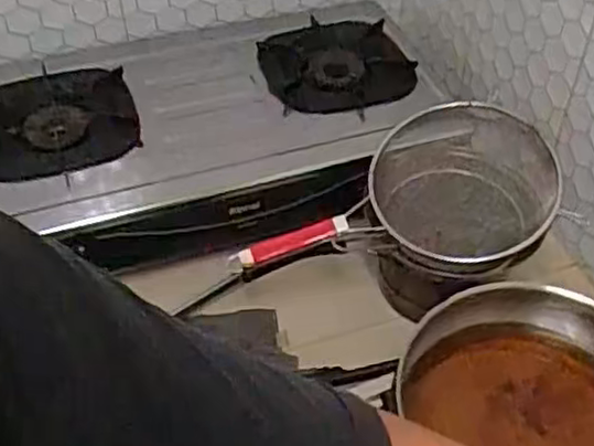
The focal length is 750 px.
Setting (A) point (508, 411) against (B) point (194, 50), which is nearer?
(A) point (508, 411)

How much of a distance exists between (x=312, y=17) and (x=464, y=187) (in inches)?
16.16

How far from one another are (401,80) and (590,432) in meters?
0.593

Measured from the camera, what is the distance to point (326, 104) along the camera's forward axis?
112.3cm

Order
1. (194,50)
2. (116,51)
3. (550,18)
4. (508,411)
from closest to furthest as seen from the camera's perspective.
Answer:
(508,411), (550,18), (194,50), (116,51)

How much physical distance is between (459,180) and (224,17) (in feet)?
1.714

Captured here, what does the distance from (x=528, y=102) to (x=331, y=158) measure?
30.2cm

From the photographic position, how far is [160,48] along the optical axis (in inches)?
45.58

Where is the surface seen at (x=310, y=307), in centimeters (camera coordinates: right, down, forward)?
(1.7, 10.9, 97.6)

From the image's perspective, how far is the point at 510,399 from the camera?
0.704 m

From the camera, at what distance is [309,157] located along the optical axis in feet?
3.297

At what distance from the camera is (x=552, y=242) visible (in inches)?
40.34

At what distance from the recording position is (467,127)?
0.977 metres

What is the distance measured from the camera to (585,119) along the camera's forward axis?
0.940 m

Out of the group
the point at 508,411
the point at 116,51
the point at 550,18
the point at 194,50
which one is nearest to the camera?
the point at 508,411

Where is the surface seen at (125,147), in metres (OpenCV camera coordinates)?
(-0.233, -0.103, 1.034)

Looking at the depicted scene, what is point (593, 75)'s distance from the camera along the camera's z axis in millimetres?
890

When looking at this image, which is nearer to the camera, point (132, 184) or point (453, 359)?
point (453, 359)

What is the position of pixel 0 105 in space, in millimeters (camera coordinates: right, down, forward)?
(-436, -173, 1125)

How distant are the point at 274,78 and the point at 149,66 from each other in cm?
20.0

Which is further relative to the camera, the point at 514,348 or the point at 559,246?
the point at 559,246

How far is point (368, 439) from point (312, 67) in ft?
2.689

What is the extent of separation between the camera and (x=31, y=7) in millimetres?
1199
